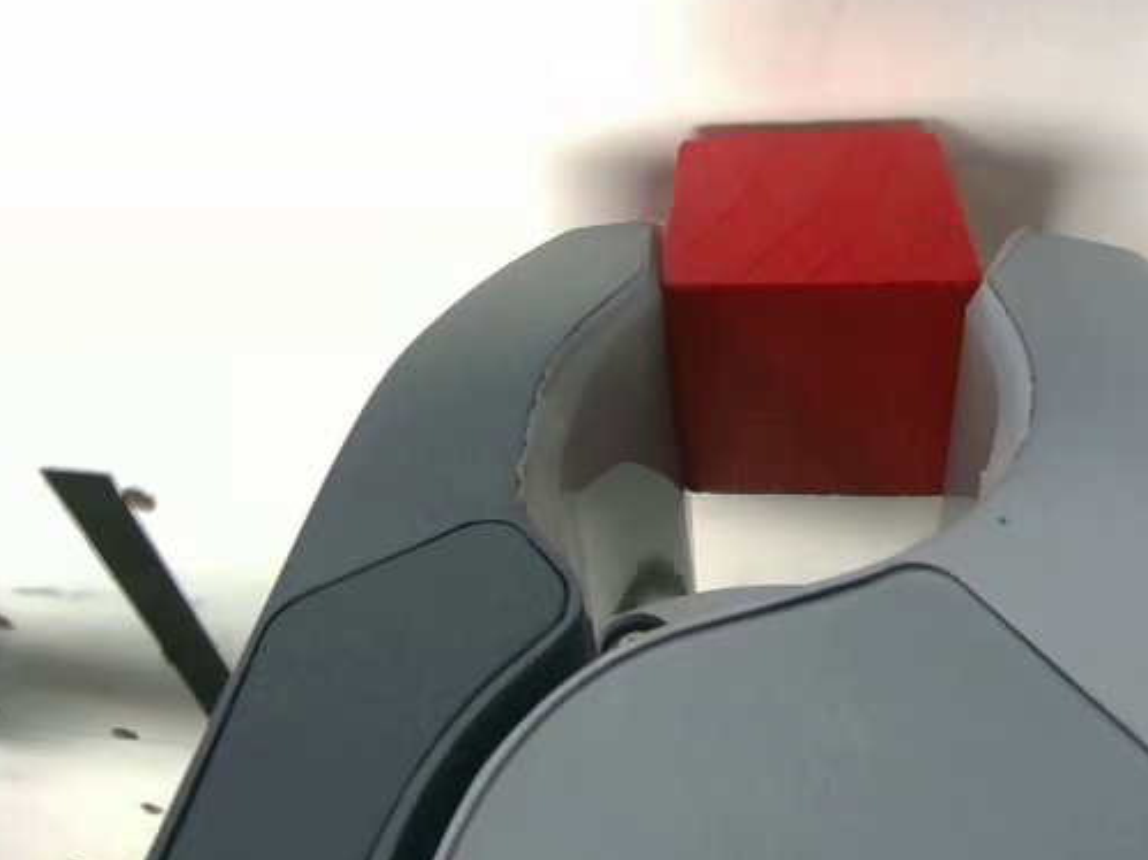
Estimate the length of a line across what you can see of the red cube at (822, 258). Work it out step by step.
Actual size ≈ 5.6 cm
Edge pixels: (822, 127), (822, 493)
Size in pixels = 493 − 127 = 366 px
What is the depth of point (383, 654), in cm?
6.7
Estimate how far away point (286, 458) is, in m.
0.216
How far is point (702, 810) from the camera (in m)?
0.051
